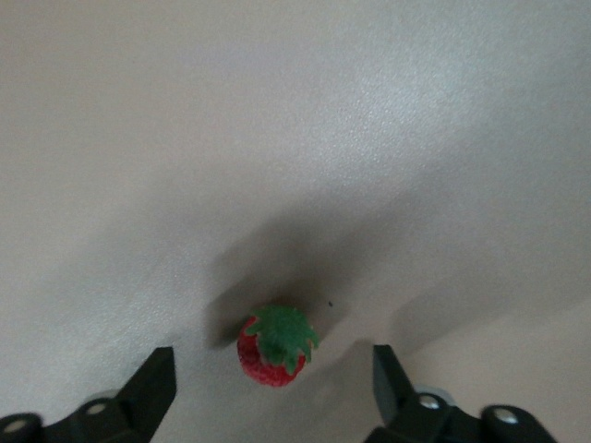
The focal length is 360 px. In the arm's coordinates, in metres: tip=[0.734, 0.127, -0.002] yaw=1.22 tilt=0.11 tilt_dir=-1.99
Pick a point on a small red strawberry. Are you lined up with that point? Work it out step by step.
Small red strawberry: at (278, 339)
Going straight down, the gripper lands at: (274, 352)
Error right in the image: about 0.006 m
Error up in the image: about 0.017 m
Image right, in the arm's axes = (cos(yaw), sin(yaw)) = (cos(1.22), sin(1.22)) = (0.344, 0.939)
Image up, in the arm's axes = (-sin(yaw), cos(yaw)) = (-0.939, 0.344)
Move = error right * image right + error up * image up = 0.006 * (0.344, 0.939) + 0.017 * (-0.939, 0.344) = (-0.014, 0.011) m
Goal = tip + move = (0.734, 0.127) + (-0.014, 0.011) = (0.720, 0.138) m
Length of the move = sqrt((-0.014)^2 + 0.011^2) = 0.018 m
Lined up (within 0.02 m)? 0.018 < 0.02, so yes
